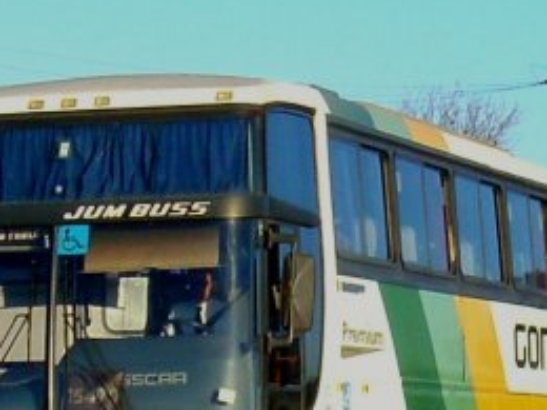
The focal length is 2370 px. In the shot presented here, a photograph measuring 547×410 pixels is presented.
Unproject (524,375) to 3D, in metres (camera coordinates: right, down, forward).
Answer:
(2.34, 1.59, 22.04)

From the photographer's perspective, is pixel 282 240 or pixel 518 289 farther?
pixel 518 289

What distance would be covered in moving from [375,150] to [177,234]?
10.1ft

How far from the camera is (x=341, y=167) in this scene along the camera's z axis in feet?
58.7

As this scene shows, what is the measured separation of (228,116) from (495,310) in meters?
5.43

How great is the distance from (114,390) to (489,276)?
6.19 metres

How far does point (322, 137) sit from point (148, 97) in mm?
1399

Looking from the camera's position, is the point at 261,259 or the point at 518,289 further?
the point at 518,289

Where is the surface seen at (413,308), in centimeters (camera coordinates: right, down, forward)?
(113, 84, 1917)

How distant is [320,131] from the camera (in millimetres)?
17412

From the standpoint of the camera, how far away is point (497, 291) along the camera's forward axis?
21509 mm

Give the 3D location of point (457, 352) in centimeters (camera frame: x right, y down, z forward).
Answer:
(157, 126, 2021)

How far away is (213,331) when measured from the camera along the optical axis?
1600 centimetres

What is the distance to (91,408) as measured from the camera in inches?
628

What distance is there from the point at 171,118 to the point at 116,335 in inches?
67.2

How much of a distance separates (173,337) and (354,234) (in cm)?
247

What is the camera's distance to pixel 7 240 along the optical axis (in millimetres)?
16434

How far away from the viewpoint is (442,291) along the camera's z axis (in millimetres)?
20050

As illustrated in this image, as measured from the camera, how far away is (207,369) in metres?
16.0

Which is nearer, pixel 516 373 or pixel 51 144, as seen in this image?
pixel 51 144

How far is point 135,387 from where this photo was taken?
1596 centimetres
